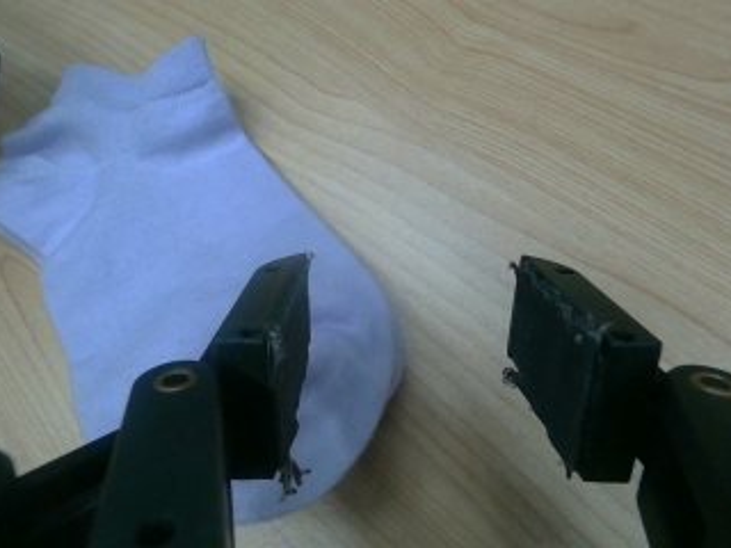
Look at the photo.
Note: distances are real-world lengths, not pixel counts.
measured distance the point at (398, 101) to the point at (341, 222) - 0.06 m
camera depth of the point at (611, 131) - 0.17 m
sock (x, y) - (165, 252)
